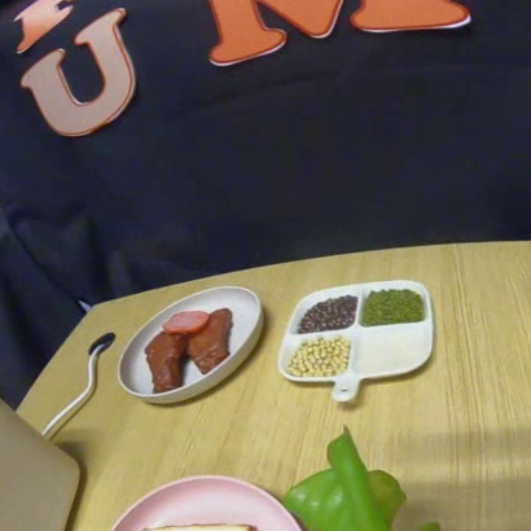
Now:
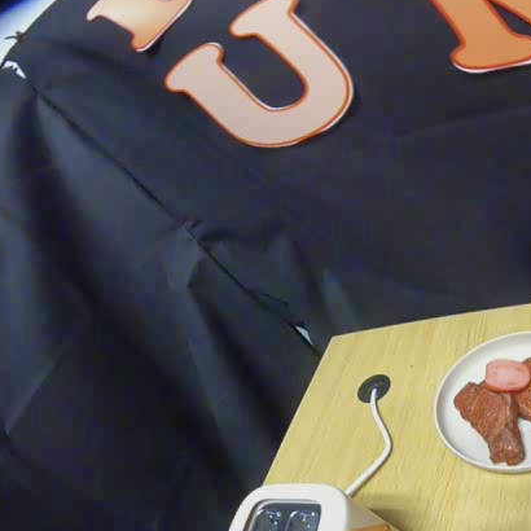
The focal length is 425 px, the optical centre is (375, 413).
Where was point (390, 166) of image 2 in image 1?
[154, 148]
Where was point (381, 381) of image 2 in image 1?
[108, 337]
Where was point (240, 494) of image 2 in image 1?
hidden
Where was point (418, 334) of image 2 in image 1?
[154, 298]
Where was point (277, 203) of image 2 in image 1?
[73, 183]
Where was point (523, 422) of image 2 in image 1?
[189, 362]
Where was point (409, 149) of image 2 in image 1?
[169, 132]
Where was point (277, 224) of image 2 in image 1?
[71, 202]
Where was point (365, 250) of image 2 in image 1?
[134, 226]
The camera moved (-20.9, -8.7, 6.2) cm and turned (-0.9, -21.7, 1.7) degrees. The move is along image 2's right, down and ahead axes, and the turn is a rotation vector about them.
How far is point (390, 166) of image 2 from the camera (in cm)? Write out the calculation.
In image 1: (154, 148)
Lens distortion: too large to triangulate
Estimated depth ≈ 57.2 cm
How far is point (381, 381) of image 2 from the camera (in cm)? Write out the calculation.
In image 1: (108, 337)
Lens distortion: too large to triangulate
Estimated depth ≈ 66.4 cm
